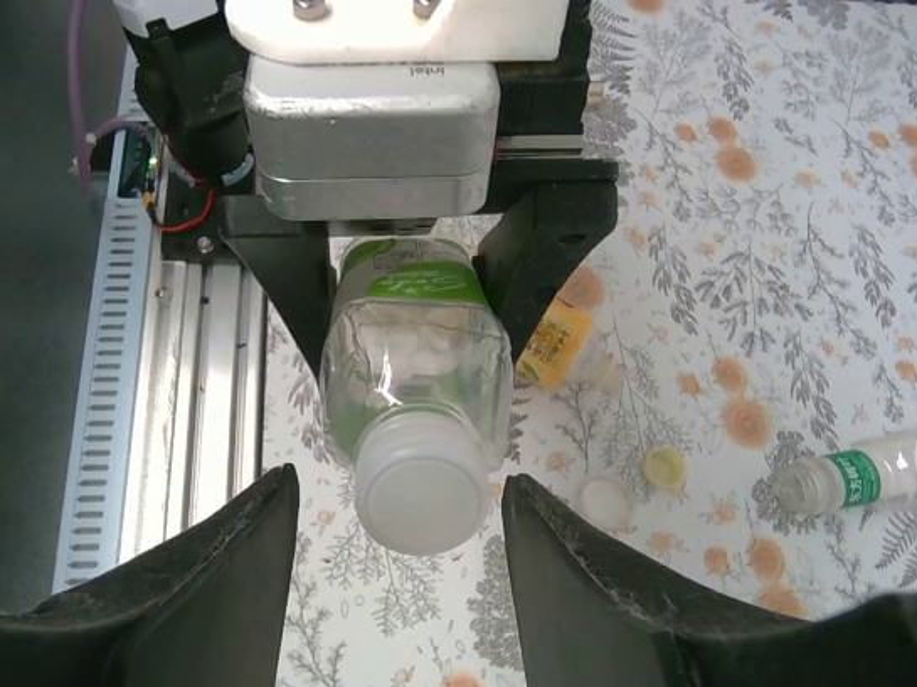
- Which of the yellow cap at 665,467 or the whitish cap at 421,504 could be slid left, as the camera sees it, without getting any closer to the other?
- The whitish cap
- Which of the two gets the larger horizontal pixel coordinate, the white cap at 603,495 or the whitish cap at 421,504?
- The white cap
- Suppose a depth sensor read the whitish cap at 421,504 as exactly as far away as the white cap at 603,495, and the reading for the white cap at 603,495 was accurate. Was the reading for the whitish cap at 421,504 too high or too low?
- Too high
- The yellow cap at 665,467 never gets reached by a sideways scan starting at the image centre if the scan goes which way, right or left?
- Left
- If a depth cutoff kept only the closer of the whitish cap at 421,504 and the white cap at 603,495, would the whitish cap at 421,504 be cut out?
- No
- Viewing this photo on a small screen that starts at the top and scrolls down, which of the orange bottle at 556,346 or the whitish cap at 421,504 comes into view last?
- The whitish cap
